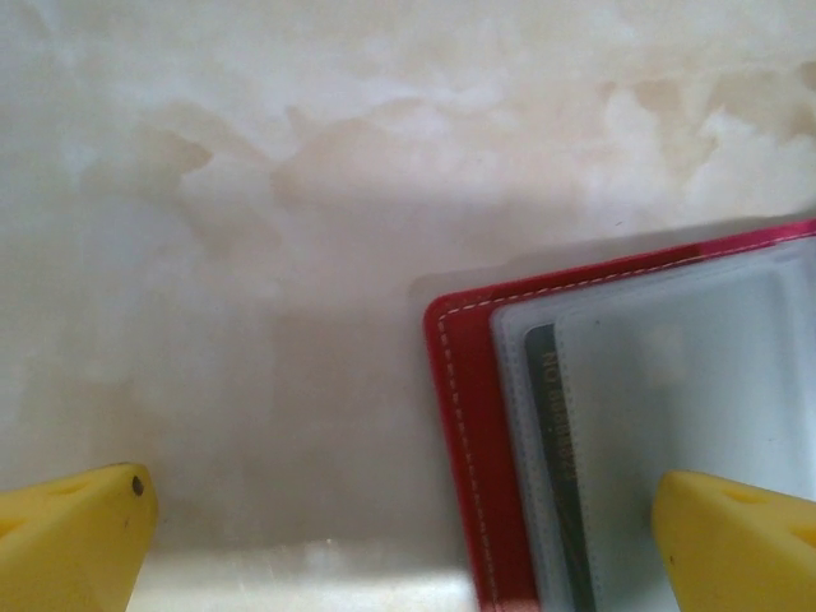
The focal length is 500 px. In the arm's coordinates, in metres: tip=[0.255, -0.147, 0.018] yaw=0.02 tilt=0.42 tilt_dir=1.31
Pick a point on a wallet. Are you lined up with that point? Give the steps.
Wallet: at (588, 381)
Going straight down, the gripper lands at: (398, 475)
Error right in the picture ~ 0.035 m
Error up in the picture ~ 0.020 m
Picture right, in the arm's axes = (cos(yaw), sin(yaw)) = (cos(0.02), sin(0.02)) = (1.000, 0.020)
Picture up, in the arm's axes = (-sin(yaw), cos(yaw)) = (-0.020, 1.000)
Move = error right * picture right + error up * picture up = 0.035 * (1.000, 0.020) + 0.020 * (-0.020, 1.000) = (0.035, 0.021) m
Goal = tip + move = (0.255, -0.147) + (0.035, 0.021) = (0.290, -0.126) m
Distance to move = sqrt(0.035**2 + 0.021**2) = 0.041 m
Lined up (within 0.02 m)? 0.041 >= 0.02, so no
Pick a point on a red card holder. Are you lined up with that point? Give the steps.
Red card holder: at (457, 318)
Going straight down, the gripper lands at: (398, 475)
Error right in the picture ~ 0.011 m
Error up in the picture ~ 0.033 m
Picture right, in the arm's axes = (cos(yaw), sin(yaw)) = (cos(0.02), sin(0.02)) = (1.000, 0.020)
Picture up, in the arm's axes = (-sin(yaw), cos(yaw)) = (-0.020, 1.000)
Move = error right * picture right + error up * picture up = 0.011 * (1.000, 0.020) + 0.033 * (-0.020, 1.000) = (0.010, 0.033) m
Goal = tip + move = (0.255, -0.147) + (0.010, 0.033) = (0.265, -0.114) m
Distance to move = sqrt(0.010**2 + 0.033**2) = 0.034 m
Lined up (within 0.02 m)? 0.034 >= 0.02, so no
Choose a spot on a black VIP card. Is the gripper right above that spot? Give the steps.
Black VIP card: at (539, 341)
Going straight down, the gripper lands at: (398, 475)
Error right in the picture ~ 0.026 m
Error up in the picture ~ 0.028 m
Picture right, in the arm's axes = (cos(yaw), sin(yaw)) = (cos(0.02), sin(0.02)) = (1.000, 0.020)
Picture up, in the arm's axes = (-sin(yaw), cos(yaw)) = (-0.020, 1.000)
Move = error right * picture right + error up * picture up = 0.026 * (1.000, 0.020) + 0.028 * (-0.020, 1.000) = (0.025, 0.029) m
Goal = tip + move = (0.255, -0.147) + (0.025, 0.029) = (0.280, -0.118) m
Distance to move = sqrt(0.025**2 + 0.029**2) = 0.038 m
Lined up (within 0.02 m)? 0.038 >= 0.02, so no
